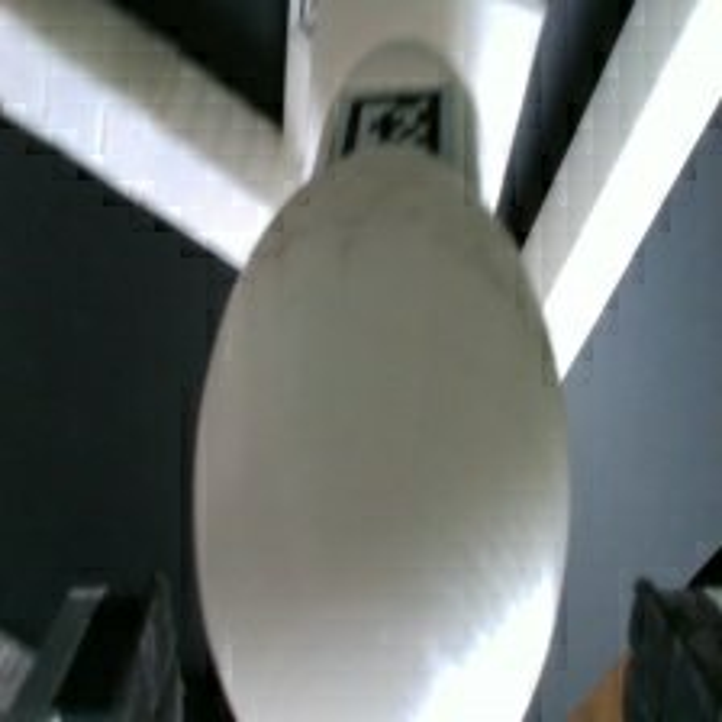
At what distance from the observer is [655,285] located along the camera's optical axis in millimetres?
230

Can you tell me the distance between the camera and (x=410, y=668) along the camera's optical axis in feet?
0.197

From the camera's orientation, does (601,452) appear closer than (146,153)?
No

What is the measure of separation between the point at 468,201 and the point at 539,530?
0.089 feet

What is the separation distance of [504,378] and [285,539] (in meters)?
0.030

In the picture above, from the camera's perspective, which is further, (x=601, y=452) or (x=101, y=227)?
(x=601, y=452)

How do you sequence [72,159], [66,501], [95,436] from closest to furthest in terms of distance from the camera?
[72,159]
[95,436]
[66,501]

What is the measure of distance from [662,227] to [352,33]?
0.516ft

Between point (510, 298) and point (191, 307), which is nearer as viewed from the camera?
point (510, 298)

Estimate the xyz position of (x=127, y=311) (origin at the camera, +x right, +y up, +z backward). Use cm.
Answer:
(-12.0, 1.2, -25.7)

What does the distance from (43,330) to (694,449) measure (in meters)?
0.340

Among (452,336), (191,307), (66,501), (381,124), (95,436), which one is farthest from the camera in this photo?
(66,501)

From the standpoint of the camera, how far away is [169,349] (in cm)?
26.5

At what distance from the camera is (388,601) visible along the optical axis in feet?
0.196

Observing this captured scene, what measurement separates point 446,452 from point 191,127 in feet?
0.522

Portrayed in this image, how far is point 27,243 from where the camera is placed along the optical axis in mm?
245

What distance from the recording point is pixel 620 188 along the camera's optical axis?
0.179 meters

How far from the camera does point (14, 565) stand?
349mm

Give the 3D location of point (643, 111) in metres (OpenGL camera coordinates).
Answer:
(0.091, 0.045, -0.168)

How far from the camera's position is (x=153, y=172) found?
190 millimetres

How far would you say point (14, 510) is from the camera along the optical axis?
32.5cm

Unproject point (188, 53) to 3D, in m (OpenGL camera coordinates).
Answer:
(-0.071, 0.068, -0.203)

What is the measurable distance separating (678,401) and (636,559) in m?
0.072
